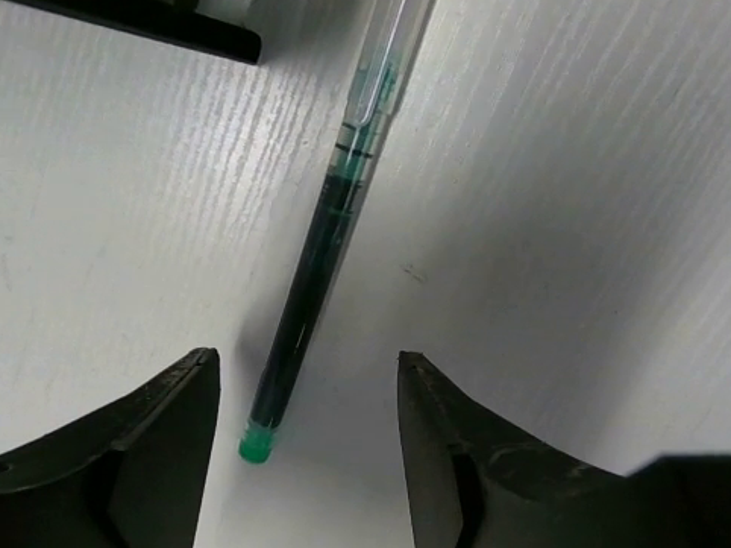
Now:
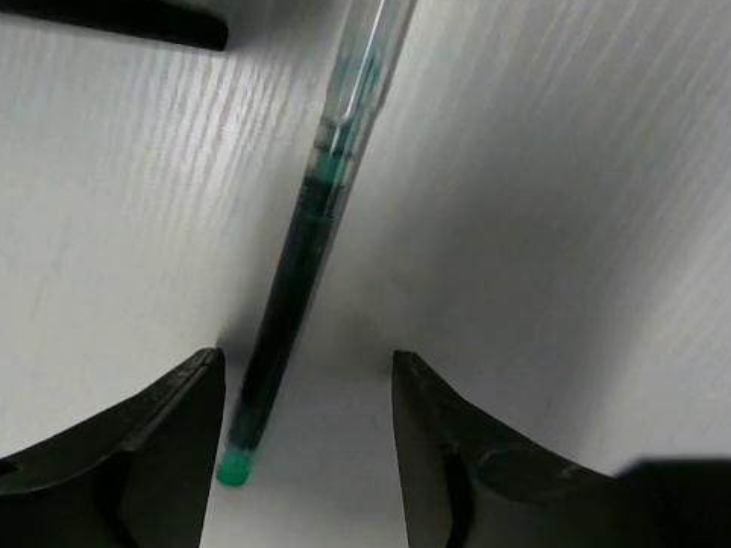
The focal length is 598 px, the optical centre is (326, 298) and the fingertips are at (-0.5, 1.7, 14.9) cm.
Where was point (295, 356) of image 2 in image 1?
[315, 340]
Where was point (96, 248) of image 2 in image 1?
[137, 238]
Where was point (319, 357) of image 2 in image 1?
[338, 342]
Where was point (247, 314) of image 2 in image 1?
[273, 299]
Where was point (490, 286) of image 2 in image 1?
[499, 279]
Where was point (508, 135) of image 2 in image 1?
[513, 140]
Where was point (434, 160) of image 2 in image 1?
[445, 161]
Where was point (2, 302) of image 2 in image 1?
[52, 288]
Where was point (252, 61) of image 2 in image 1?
[282, 72]
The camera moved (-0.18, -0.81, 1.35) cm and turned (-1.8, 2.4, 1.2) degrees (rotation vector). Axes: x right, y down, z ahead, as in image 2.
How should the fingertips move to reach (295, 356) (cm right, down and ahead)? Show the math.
In image 1: (315, 340)
Lens distortion: small
Corrected for the turn = (315, 340) rotated by (1.8, -2.4, -1.2) degrees = (291, 322)
Disparity in y = 322 - 356 = -34 px
Pixels from centre = 322 - 298 = 24 px
Depth = (focal length × move down - pixels from centre × move ahead) / disparity = (598 × (-0.81) - 24 × 1.35) / (-34) = (-484.38 - 32.4) / (-34) = -516.78 / (-34) = 15.2 cm
Right of the camera = (x - centre x) × depth / focal length = (295 - 326) × 15.2 / 598 = -0.8 cm
Down from the camera = (y - centre y) × depth / focal length = (356 - 298) × 15.2 / 598 = 1.5 cm
From the fingertips = (right, down, depth) - fingertips = (-0.8, 1.5, 15.2) - (-0.5, 1.7, 14.9) = (-0.3, -0.2, 0.3) cm
Between the fingers? yes
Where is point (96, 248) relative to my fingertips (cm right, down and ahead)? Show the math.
In image 1: (137, 238)
Lens distortion: small
Corrected for the turn = (137, 238) rotated by (1.8, -2.4, -1.2) degrees = (107, 222)
Disparity in y = 222 - 248 = -26 px
Pixels from centre = 222 - 298 = -76 px
Depth = (focal length × move down - pixels from centre × move ahead) / disparity = (598 × (-0.81) - (-76) × 1.35) / (-26) = (-484.38 - (-102.6)) / (-26) = -381.78 / (-26) = 14.7 cm
Right of the camera = (x - centre x) × depth / focal length = (96 - 326) × 14.7 / 598 = -5.7 cm
Down from the camera = (y - centre y) × depth / focal length = (248 - 298) × 14.7 / 598 = -1.2 cm
From the fingertips = (right, down, depth) - fingertips = (-5.7, -1.2, 14.7) - (-0.5, 1.7, 14.9) = (-5.2, -2.9, -0.2) cm
Between the fingers? no
